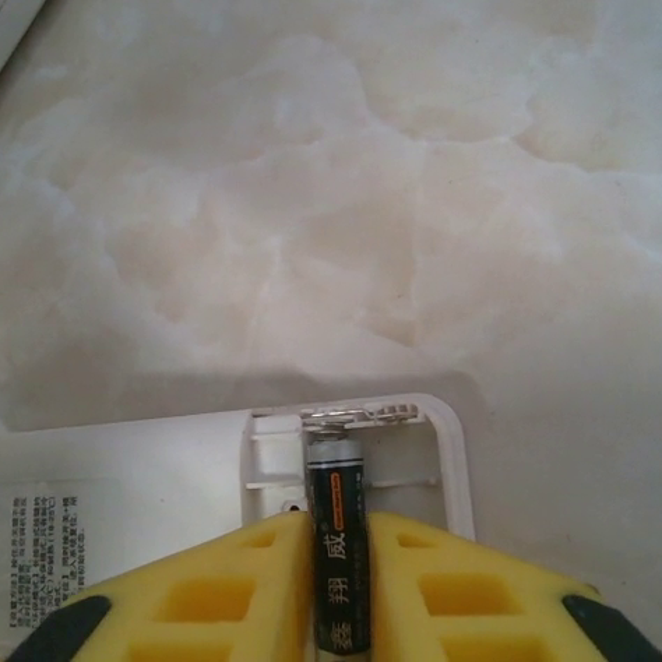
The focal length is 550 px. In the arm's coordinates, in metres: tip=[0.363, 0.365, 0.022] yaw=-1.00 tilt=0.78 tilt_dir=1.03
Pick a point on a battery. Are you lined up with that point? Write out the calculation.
Battery: pixel (342, 627)
Where the gripper would land if lowered vertically: (339, 540)
Offset right in the picture ≈ 0.001 m
Offset up in the picture ≈ -0.013 m
Picture right, in the arm's axes = (cos(yaw), sin(yaw)) = (cos(-1.00), sin(-1.00)) = (0.540, -0.841)
Picture up, in the arm's axes = (-sin(yaw), cos(yaw)) = (0.841, 0.540)
Move = offset right × picture right + offset up × picture up = 0.001 × (0.540, -0.841) + (-0.013) × (0.841, 0.540) = (-0.010, -0.008) m
New position = tip + move = (0.363, 0.365) + (-0.010, -0.008) = (0.353, 0.357) m
Distance to move = √((-0.010)² + (-0.008)²) = 0.013 m
Lined up (within 0.02 m)? 0.013 < 0.02, so yes
